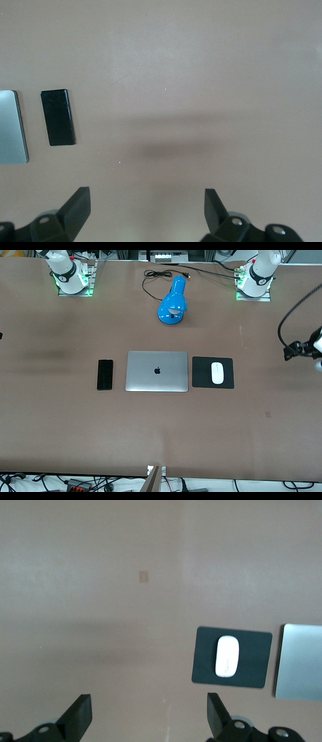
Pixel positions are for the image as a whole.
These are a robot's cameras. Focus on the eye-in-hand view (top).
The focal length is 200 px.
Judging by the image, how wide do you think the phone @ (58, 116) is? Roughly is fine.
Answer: About 3 inches
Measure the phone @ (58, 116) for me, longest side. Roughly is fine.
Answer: About 6 inches
